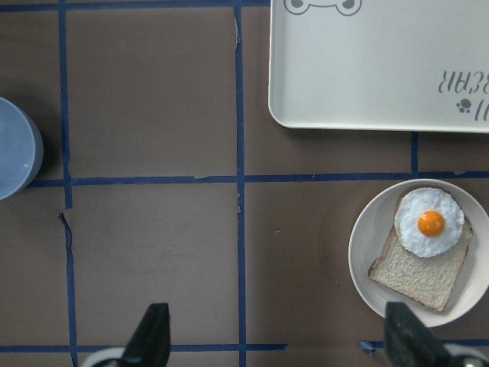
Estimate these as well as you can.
is the bread at (425,279) too far away for the fingertips if they can only reach 10 inches?

Yes

Would the fingertips move past the plate at (372,225) with the gripper advancing 8 inches?

No

Tell me: right or left, which direction moves the gripper toward the plate at (372,225)?

Right

